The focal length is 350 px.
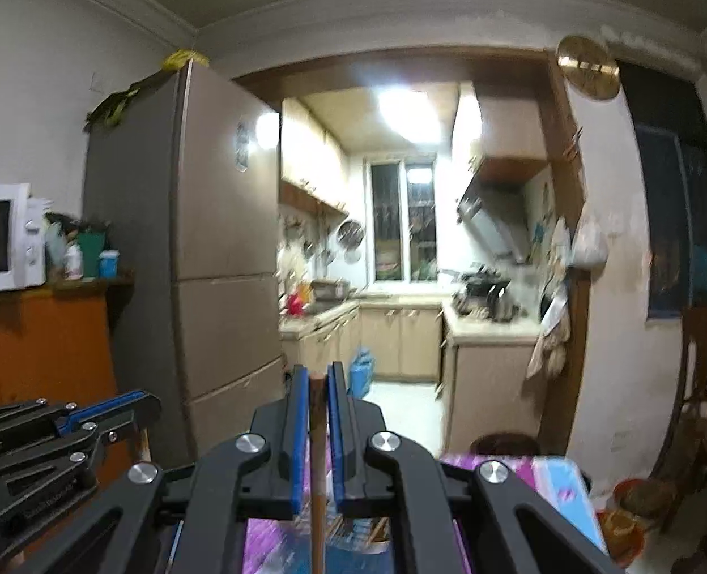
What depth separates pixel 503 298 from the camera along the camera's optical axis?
1.950 metres

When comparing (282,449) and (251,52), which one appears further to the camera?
(251,52)

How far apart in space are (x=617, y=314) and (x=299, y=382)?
160.3cm

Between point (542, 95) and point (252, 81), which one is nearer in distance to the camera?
point (542, 95)

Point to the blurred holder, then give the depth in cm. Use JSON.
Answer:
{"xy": [345, 562], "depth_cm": 28.8}

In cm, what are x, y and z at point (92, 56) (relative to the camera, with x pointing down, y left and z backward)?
(-102.0, 109.1, -92.3)

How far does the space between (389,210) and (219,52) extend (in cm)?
243.8

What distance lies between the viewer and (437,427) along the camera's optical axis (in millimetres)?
2266

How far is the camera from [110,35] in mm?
980

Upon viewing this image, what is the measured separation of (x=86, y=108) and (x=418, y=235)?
124.93 inches

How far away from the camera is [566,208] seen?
134.1 cm

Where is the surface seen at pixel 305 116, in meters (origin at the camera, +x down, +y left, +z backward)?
(-1.270, 0.336, -2.347)

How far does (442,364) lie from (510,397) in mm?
1344

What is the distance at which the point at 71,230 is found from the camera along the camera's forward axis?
797 mm

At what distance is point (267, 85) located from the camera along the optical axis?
61.09 inches

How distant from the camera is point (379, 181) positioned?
363.3 cm

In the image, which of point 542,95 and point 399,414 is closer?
point 542,95

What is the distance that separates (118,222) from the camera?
3.128 ft
